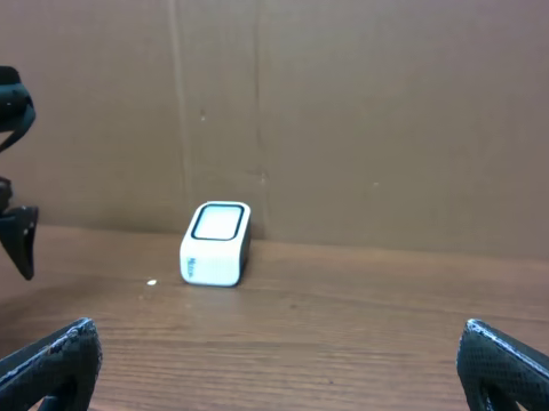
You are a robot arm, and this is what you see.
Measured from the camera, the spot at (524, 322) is 17.7 inches away.
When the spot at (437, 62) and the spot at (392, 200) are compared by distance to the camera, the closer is the spot at (437, 62).
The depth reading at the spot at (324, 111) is 23.5 inches.
